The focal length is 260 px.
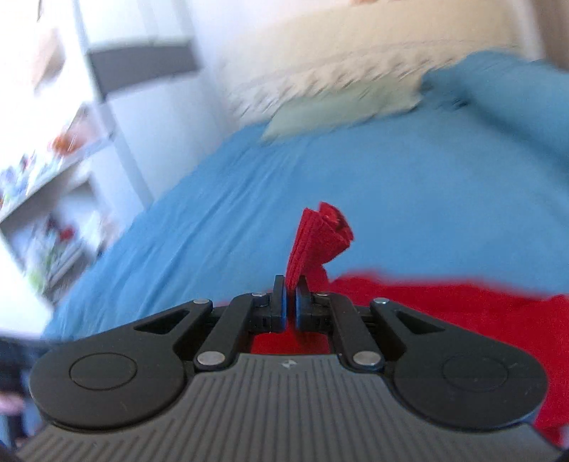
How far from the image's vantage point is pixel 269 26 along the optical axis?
114.2cm

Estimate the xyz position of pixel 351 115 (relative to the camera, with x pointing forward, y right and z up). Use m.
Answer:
(0.889, 0.229, 0.404)

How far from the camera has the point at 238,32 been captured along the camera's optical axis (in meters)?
1.254

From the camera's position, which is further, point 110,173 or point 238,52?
point 238,52

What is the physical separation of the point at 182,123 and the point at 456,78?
1309mm

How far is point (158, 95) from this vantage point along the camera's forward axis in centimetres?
110.2

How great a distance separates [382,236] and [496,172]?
0.264 metres

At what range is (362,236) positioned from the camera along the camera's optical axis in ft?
1.204

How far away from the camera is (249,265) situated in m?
0.399

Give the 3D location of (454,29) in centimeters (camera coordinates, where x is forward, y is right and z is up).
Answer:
(82.2, 81.1, 96.3)

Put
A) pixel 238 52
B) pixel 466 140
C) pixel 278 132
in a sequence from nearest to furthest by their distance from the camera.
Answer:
1. pixel 466 140
2. pixel 278 132
3. pixel 238 52

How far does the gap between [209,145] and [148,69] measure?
23.25 inches

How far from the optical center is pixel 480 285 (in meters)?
0.219

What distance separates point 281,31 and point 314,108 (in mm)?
617

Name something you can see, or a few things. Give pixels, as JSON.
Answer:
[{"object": "red garment", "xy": [313, 238]}]

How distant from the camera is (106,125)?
2.664 feet

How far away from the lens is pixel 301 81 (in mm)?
1222
